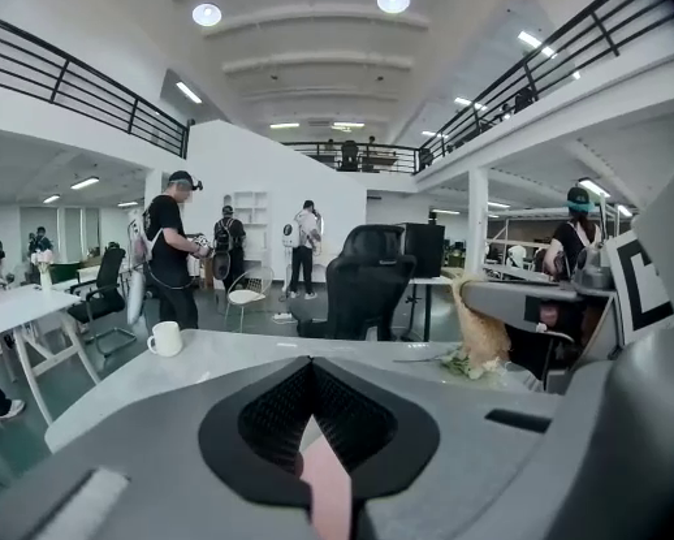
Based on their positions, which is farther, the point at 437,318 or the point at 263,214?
the point at 263,214

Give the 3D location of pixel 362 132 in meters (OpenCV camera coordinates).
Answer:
(0.843, -4.078, 5.092)

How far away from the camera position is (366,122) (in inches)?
198.46

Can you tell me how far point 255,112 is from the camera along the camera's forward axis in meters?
4.639

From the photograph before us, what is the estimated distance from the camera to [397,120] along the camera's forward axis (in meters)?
4.831

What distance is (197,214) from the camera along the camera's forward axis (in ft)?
10.425

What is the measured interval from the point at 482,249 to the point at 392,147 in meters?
3.616

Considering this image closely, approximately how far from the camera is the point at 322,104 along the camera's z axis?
15.579 feet

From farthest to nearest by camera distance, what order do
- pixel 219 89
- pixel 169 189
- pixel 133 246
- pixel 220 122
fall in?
pixel 219 89 → pixel 220 122 → pixel 169 189 → pixel 133 246

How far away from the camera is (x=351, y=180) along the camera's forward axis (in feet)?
11.769

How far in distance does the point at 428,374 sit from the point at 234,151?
4.258 m

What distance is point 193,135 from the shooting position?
2.914 meters

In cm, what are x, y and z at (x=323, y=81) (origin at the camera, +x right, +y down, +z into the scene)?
(-22.3, -516.6, 405.9)

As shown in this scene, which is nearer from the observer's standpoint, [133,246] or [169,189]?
[133,246]

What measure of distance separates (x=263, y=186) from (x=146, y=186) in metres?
2.275

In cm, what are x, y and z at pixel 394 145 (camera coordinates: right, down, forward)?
(174.1, -355.8, 500.1)

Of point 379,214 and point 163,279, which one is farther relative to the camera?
point 379,214

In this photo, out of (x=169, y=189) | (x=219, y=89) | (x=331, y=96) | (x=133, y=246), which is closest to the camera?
(x=133, y=246)

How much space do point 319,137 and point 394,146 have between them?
7.118 ft

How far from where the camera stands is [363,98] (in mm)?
4748

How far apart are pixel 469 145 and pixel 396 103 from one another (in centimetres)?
355.5

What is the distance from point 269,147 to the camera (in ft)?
10.450

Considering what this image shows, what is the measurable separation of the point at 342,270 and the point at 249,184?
332.3 centimetres
